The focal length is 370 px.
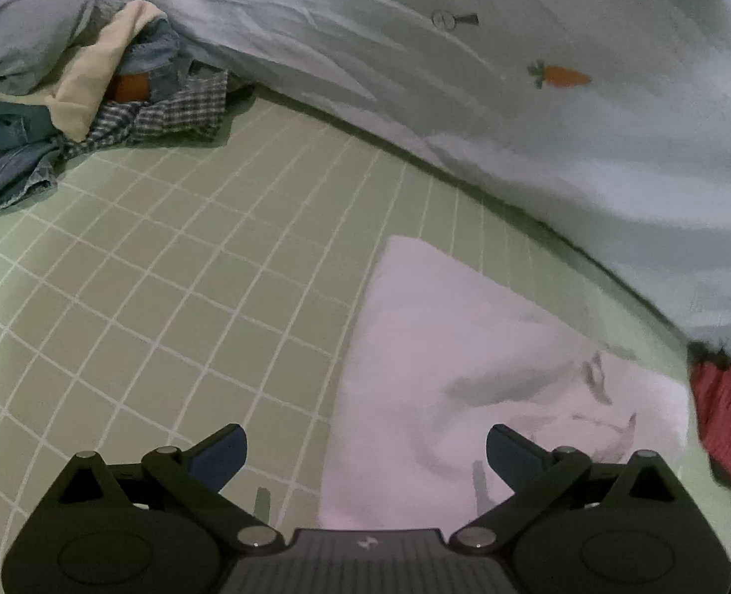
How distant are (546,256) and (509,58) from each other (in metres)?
0.251

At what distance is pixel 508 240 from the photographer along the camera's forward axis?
1.384 feet

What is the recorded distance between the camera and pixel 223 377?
8.34 inches

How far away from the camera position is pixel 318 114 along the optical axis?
439 mm

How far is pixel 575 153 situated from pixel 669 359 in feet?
1.318

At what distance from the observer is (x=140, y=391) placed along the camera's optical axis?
0.608 feet

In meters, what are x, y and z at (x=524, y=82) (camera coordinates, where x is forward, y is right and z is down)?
(0.357, 0.182, -0.254)

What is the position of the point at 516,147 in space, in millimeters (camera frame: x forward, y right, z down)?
(415, 185, -190)

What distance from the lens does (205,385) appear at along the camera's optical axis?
0.670 ft

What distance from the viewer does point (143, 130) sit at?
29.9cm

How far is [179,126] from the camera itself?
1.044 ft

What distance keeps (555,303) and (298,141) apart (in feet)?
1.112

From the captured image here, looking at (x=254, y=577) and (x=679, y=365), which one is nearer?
(x=254, y=577)

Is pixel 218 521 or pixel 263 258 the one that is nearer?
pixel 218 521

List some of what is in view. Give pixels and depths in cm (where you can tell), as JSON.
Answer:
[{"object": "white garment", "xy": [471, 357]}, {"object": "pale blue quilt", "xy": [516, 91], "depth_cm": 36.7}, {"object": "green checked bed sheet", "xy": [178, 297], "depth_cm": 22.9}]

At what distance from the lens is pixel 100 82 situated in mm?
260

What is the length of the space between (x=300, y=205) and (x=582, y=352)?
0.307 meters

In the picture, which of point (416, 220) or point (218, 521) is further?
point (416, 220)
